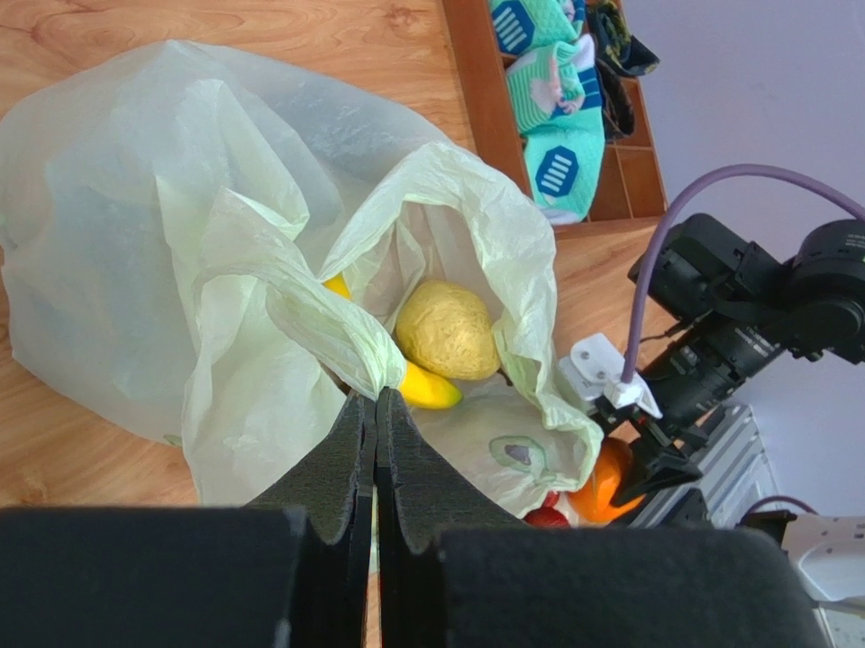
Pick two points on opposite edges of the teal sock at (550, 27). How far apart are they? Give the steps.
True size: about 8.4 cm
Edges: (494, 27), (582, 27)
Size in pixels = 582 - 494 = 88 px
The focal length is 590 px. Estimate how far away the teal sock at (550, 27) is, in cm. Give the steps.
Distance from the camera = focal length * true size / size in pixels = 590 * 8.4 / 88 = 56.3 cm
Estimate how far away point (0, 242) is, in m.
0.324
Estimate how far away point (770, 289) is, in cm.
39.7
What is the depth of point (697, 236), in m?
0.403
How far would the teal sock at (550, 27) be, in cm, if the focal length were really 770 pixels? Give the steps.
Distance from the camera = focal length * true size / size in pixels = 770 * 8.4 / 88 = 73.5 cm
